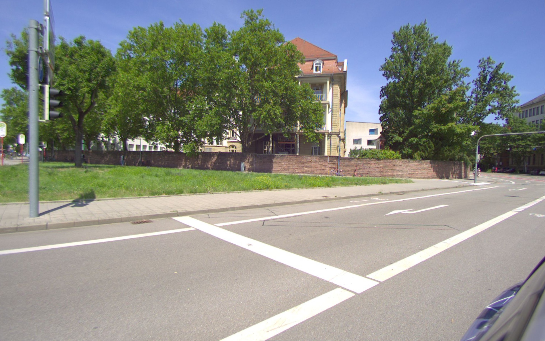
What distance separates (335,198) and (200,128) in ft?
73.3

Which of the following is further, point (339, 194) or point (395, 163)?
point (395, 163)

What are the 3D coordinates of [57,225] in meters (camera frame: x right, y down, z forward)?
(-4.89, 1.30, 6.52)

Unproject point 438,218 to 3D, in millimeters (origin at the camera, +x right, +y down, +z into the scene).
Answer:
(5068, 1473, 8416)

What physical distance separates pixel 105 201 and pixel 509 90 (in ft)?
146

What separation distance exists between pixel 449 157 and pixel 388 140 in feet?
79.7

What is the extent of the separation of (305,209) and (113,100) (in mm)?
33943

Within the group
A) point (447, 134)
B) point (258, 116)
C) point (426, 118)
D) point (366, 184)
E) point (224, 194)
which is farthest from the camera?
point (426, 118)

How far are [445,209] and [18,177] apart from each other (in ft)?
62.8

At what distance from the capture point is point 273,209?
983cm

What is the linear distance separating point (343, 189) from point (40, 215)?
1386 centimetres

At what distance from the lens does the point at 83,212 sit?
299 inches

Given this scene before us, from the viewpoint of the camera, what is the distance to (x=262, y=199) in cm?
1132

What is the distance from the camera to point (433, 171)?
1403 inches

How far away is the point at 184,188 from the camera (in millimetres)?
12548

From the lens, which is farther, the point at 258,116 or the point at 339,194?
the point at 258,116

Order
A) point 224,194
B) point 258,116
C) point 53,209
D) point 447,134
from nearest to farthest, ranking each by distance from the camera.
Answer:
point 53,209, point 224,194, point 258,116, point 447,134

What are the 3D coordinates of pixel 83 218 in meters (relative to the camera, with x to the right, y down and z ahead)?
(-4.56, 1.22, 6.90)

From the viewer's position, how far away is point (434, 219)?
8289mm

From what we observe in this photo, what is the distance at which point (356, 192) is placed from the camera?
15087 mm

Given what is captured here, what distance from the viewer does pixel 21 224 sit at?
20.4ft

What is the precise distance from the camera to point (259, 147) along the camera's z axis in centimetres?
4956

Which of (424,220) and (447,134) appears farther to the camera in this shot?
(447,134)
